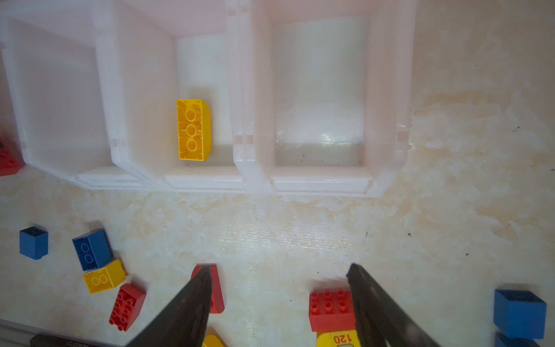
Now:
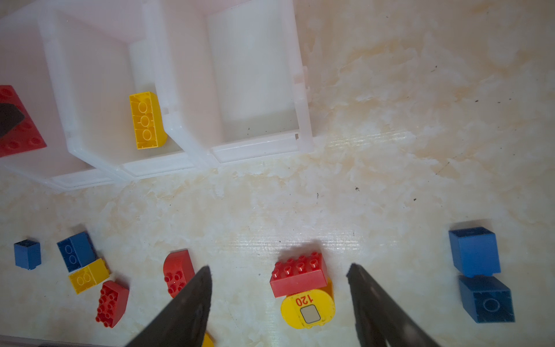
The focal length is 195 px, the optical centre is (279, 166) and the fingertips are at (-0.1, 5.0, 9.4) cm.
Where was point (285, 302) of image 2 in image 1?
[322, 338]
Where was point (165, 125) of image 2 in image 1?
[234, 154]
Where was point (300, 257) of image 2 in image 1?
[338, 292]
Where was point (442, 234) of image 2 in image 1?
[488, 291]
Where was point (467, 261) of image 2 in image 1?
[513, 323]
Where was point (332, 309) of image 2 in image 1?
out of view
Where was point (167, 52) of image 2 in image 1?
[251, 76]
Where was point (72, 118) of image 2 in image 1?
[121, 125]
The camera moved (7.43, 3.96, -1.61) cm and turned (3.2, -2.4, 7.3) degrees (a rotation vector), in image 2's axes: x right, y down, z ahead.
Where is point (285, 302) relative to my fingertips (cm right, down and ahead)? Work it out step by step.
Same point in image 1: (322, 338)
Lens distortion: small
Corrected for the turn = (322, 338) rotated by (-3.2, 2.4, -7.3) degrees = (357, 353)
Parallax in x = 357 - 285 = 72 px
Pixels from centre = 357 - 279 = 78 px
Depth = (focal length * move right - pixels from centre * move ahead) / parallax = (195 * 7.43 - 78 * (-1.61)) / 72 = (1448.85 - (-125.58)) / 72 = 1574.43 / 72 = 21.9 cm
Right of the camera: about 0.7 cm
Down from the camera: about 14.4 cm
Offset = (right, down, depth) - fingertips = (0.7, 14.4, 21.9) - (-0.1, 5.0, 9.4) = (0.8, 9.4, 12.5) cm
Would the fingertips close on that exact spot? no
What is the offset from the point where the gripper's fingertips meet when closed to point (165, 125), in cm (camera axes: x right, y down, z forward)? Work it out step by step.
Same point in image 1: (234, 154)
Lens distortion: small
Corrected for the turn = (234, 154) rotated by (-3.2, 2.4, -7.3) degrees = (242, 170)
Parallax in x = 242 - 165 = 77 px
Pixels from centre = 242 - 279 = -37 px
Depth = (focal length * move right - pixels from centre * move ahead) / parallax = (195 * 7.43 - (-37) * (-1.61)) / 77 = (1448.85 - 59.57) / 77 = 1389.28 / 77 = 18.0 cm
Right of the camera: about -10.6 cm
Down from the camera: about -3.6 cm
Offset = (right, down, depth) - fingertips = (-10.6, -3.6, 18.0) - (-0.1, 5.0, 9.4) = (-10.5, -8.6, 8.6) cm
Would the fingertips close on that exact spot? no
